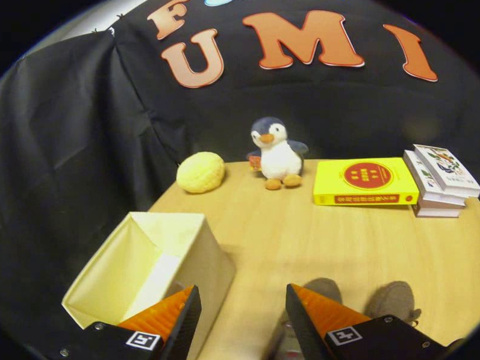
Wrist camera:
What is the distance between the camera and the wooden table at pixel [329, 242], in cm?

36.6cm.

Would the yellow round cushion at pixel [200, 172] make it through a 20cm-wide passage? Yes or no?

Yes.

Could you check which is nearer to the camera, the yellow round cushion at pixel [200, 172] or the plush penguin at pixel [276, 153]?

The plush penguin.

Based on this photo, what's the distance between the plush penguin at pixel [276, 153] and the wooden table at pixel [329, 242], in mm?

306mm.

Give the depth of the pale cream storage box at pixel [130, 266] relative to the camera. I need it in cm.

36.4cm.

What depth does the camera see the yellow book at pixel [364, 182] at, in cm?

40.2cm.

